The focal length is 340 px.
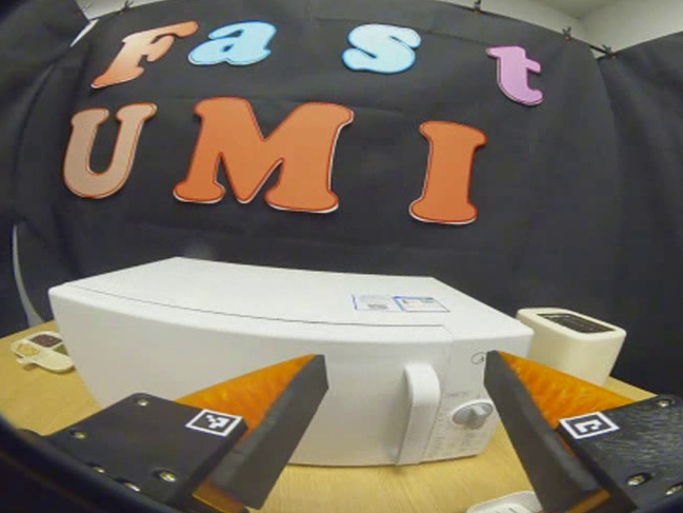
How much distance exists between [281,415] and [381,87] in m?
0.747

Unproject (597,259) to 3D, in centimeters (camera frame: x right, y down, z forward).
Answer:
(63.9, 2.5, 67.2)

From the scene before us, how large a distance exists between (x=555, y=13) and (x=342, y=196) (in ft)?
4.109

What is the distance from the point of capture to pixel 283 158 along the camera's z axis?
67.1 centimetres

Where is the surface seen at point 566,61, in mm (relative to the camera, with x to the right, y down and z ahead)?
(644, -648, 664)

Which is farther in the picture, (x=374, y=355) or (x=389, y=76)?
(x=389, y=76)

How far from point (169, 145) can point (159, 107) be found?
0.127 meters

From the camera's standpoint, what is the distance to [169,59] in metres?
0.659

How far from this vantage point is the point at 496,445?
0.297 meters

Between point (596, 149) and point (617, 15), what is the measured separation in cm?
87.8

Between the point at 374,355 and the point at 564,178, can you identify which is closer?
the point at 374,355

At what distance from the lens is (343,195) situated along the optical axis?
67.9cm

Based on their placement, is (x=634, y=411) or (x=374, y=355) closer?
(x=634, y=411)

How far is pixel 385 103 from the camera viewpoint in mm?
661

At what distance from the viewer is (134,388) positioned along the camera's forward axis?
22.8 centimetres

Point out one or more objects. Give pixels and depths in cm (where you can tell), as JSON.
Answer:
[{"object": "white microwave", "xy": [288, 337], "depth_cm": 22.5}, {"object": "white toaster", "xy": [570, 339]}, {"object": "small dish", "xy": [43, 351]}, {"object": "knob", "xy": [473, 415], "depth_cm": 24.8}]

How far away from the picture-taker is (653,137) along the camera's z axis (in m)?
0.613

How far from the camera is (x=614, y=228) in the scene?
0.667 m
